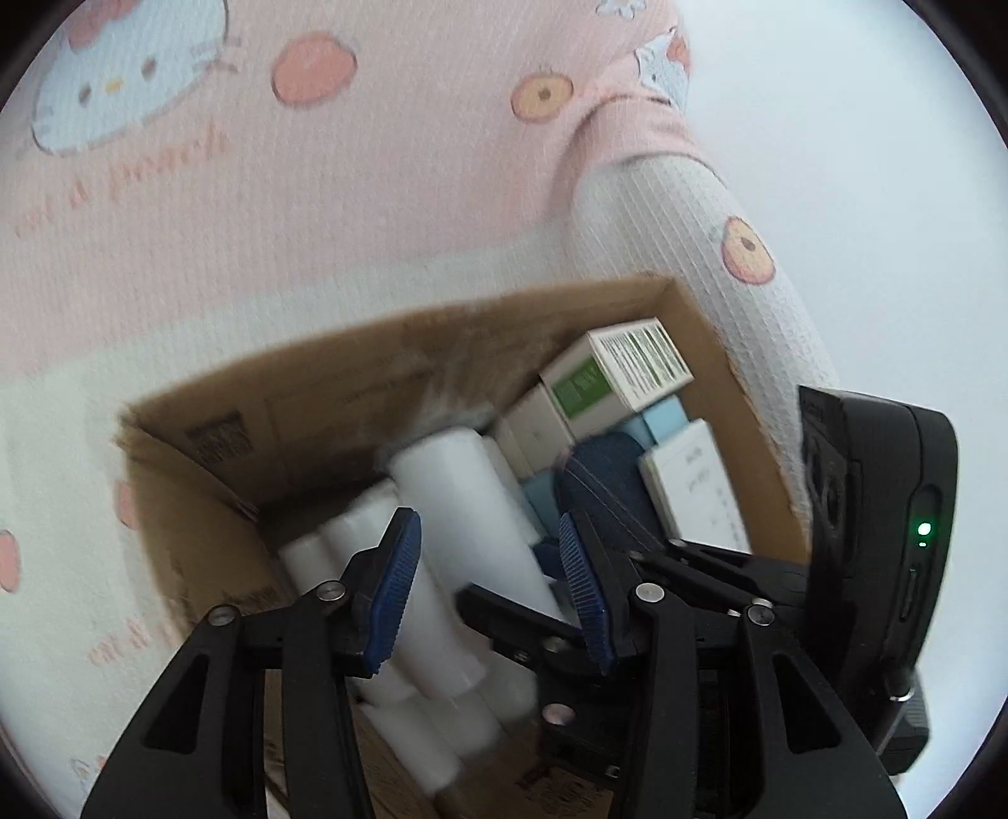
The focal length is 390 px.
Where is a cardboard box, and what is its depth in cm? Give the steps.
Position in the image: (621, 368)
Endpoints: (590, 331), (636, 412)
Size in pixels = sqrt((636 - 590)^2 + (412 - 331)^2) = 93 px
Real size: about 4.4 cm
Distance = focal length * real size / size in pixels = 390 * 4.4 / 93 = 18.5 cm
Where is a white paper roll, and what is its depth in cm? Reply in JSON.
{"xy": [446, 476], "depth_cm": 14.9}
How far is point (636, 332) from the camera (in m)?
0.199
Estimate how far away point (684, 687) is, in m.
0.049
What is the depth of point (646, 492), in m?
0.160
